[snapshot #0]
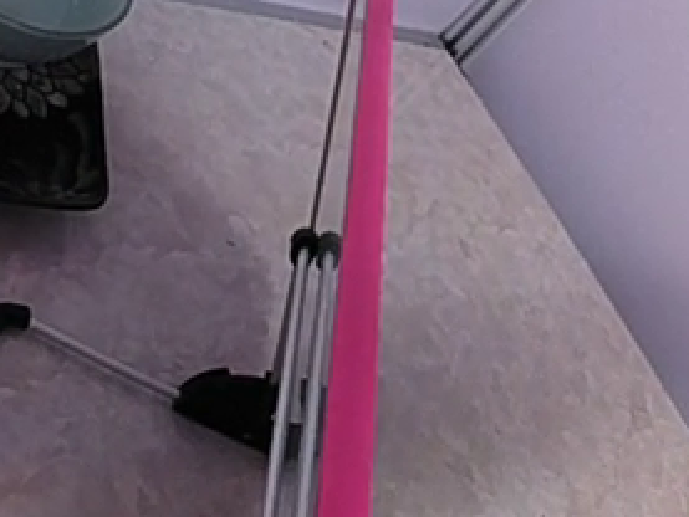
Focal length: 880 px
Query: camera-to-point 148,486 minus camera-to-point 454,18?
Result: about -53.1 cm
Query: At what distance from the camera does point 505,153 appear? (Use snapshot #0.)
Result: about 82.8 cm
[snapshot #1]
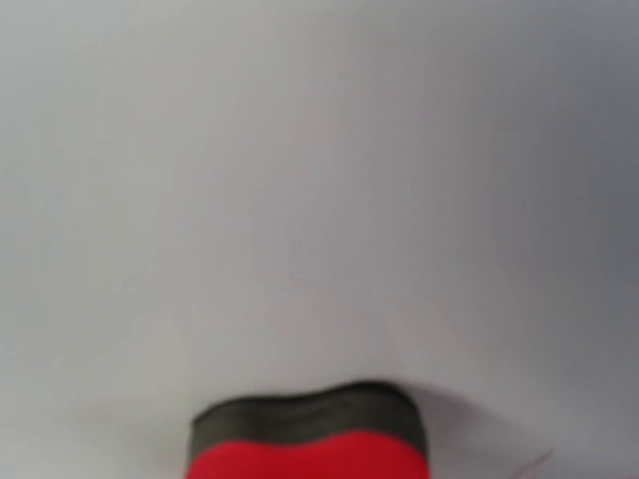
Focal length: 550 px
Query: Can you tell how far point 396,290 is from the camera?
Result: about 7.7 cm
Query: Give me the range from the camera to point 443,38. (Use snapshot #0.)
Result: about 94.1 cm
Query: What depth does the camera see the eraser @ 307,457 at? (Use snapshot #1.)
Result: about 7.5 cm
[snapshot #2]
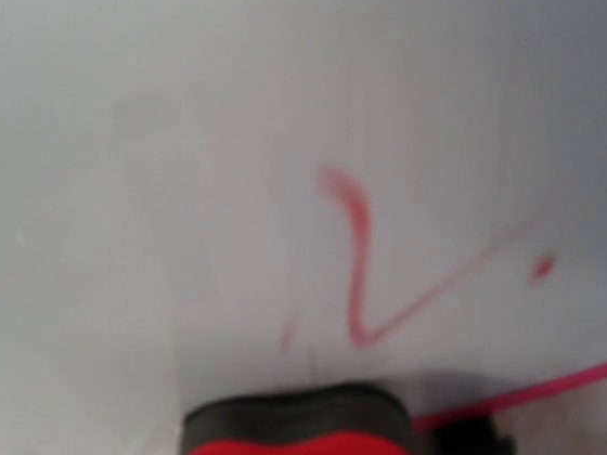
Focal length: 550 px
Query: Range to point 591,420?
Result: about 12.3 cm
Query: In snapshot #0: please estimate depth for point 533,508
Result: about 54.5 cm
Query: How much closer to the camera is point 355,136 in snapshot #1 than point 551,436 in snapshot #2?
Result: 5.7 cm
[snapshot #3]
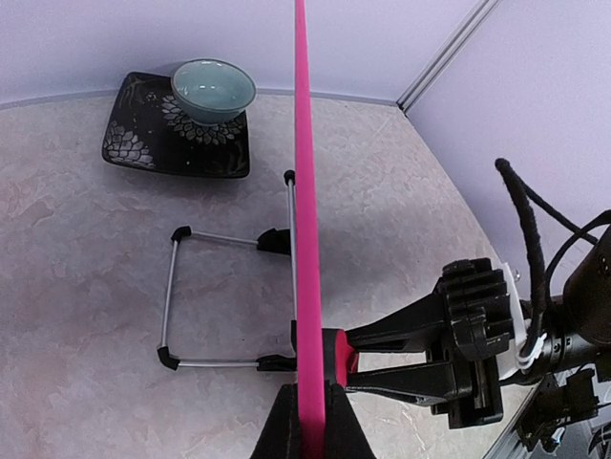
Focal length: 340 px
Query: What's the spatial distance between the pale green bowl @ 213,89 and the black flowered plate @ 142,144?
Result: about 13.9 cm
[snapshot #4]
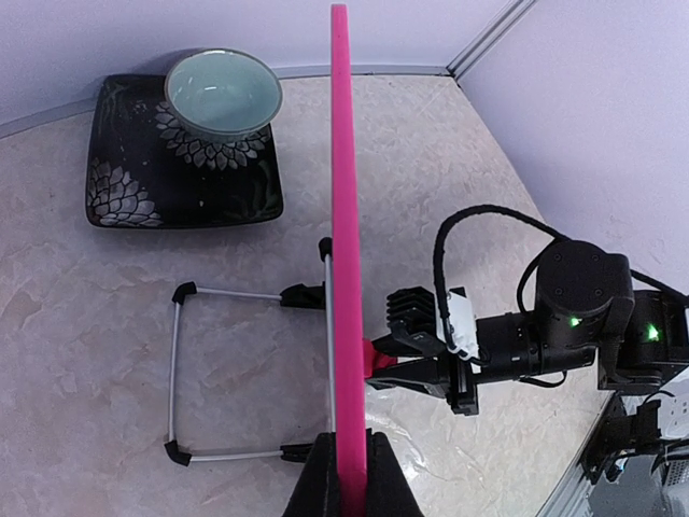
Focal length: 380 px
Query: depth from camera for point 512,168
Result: about 66.7 cm
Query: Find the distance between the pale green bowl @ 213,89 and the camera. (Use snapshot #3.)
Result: about 45.7 cm
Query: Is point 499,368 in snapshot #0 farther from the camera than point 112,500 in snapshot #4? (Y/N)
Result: Y
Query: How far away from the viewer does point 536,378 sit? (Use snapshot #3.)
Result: about 17.6 cm
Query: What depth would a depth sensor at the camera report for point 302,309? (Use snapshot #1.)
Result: about 7.8 cm
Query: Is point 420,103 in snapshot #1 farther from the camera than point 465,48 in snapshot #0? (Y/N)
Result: N
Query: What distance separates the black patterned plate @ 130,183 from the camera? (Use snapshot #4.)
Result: about 32.1 cm
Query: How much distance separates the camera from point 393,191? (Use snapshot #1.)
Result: about 6.9 cm
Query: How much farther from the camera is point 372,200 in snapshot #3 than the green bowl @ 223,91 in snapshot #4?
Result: 17.8 cm
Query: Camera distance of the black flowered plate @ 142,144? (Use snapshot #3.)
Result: about 39.1 cm
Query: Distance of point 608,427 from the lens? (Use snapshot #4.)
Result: about 51.1 cm
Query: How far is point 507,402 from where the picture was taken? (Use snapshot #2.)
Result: about 12.0 cm
